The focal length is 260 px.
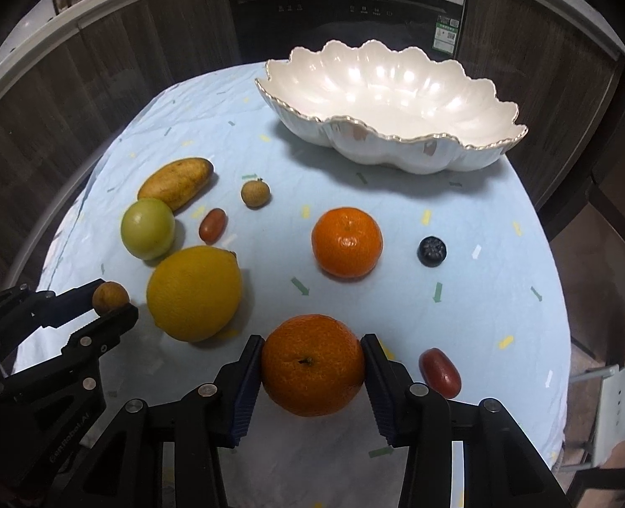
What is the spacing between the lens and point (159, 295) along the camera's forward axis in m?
0.119

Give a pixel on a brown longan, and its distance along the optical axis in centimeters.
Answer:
(255, 193), 19.6 centimeters

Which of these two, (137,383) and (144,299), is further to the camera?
(144,299)

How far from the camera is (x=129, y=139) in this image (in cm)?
29.2

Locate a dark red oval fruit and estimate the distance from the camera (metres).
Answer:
(440, 372), 0.122 metres

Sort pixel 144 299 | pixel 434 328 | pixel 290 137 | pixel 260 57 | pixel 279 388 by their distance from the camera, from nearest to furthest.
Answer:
pixel 279 388 < pixel 434 328 < pixel 144 299 < pixel 290 137 < pixel 260 57

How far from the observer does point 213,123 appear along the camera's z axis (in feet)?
0.936

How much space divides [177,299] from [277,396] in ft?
0.234

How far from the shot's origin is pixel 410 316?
153 mm

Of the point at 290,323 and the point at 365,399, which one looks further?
the point at 365,399

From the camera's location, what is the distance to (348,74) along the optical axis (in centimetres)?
29.3

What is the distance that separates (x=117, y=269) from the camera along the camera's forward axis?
183 mm

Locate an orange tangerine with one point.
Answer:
(313,376)

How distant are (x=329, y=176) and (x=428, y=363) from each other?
0.168 m

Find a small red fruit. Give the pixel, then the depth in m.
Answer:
(213, 230), 0.187 m

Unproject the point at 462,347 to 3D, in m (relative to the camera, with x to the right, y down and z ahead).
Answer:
(0.098, 0.058, 0.139)

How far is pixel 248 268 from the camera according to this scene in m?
0.178

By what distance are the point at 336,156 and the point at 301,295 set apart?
14.2 centimetres

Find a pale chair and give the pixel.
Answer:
(618,408)

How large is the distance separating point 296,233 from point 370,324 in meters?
0.085

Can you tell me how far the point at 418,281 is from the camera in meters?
0.165

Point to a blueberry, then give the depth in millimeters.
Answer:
(433, 251), 164 millimeters

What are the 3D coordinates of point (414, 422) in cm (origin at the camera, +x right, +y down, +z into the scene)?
(3.0, 4.9, 6.0)
